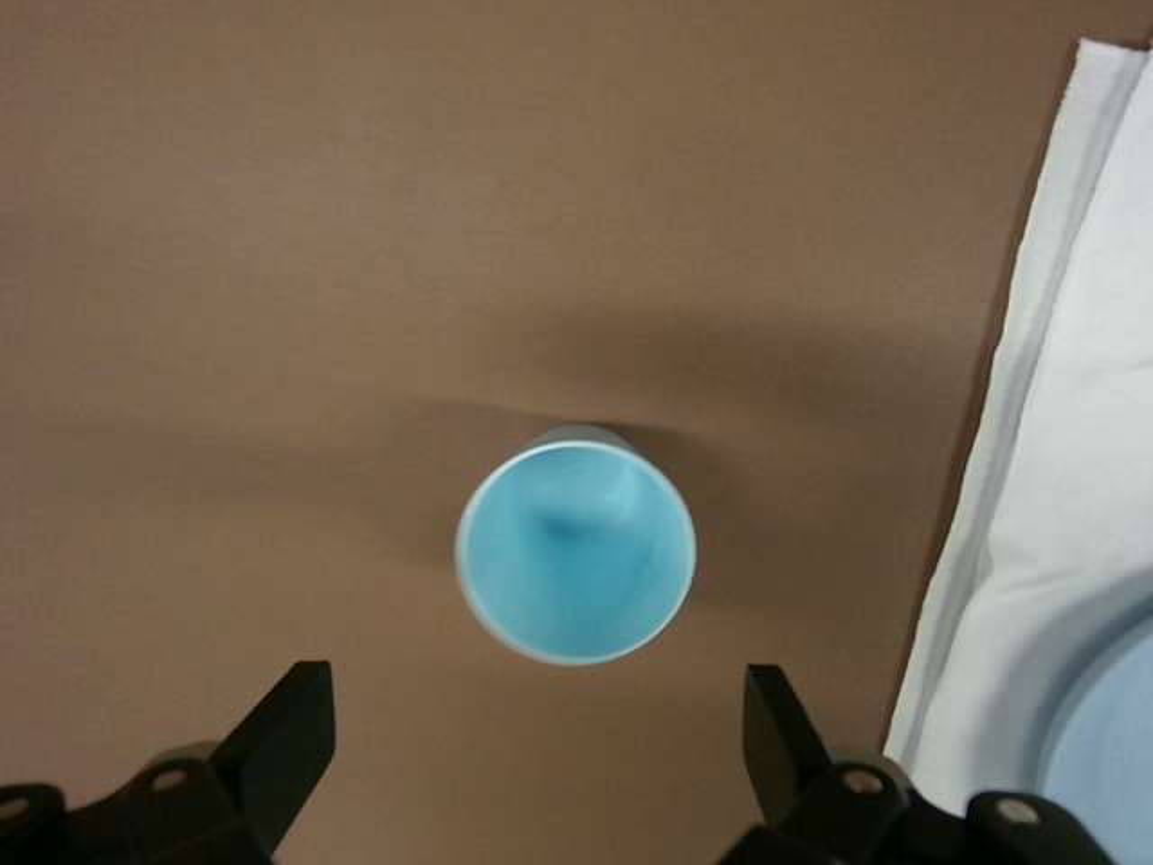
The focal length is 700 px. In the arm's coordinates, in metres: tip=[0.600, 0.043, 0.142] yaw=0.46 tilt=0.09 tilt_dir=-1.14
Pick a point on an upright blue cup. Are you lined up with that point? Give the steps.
Upright blue cup: pixel (577, 554)
Spot straight below the gripper: (559, 521)
Gap right in the picture ≈ 0.007 m
Gap up in the picture ≈ -0.012 m
Picture right, in the arm's axes = (cos(yaw), sin(yaw)) = (cos(0.46), sin(0.46)) = (0.896, 0.444)
Picture up, in the arm's axes = (-sin(yaw), cos(yaw)) = (-0.444, 0.896)
Move = gap right × picture right + gap up × picture up = 0.007 × (0.896, 0.444) + (-0.012) × (-0.444, 0.896) = (0.012, -0.008) m
New position = tip + move = (0.600, 0.043) + (0.012, -0.008) = (0.612, 0.035) m
Length of the move = √(0.012² + (-0.008)²) = 0.014 m
Lined up (within 0.02 m)? 0.014 < 0.02, so yes
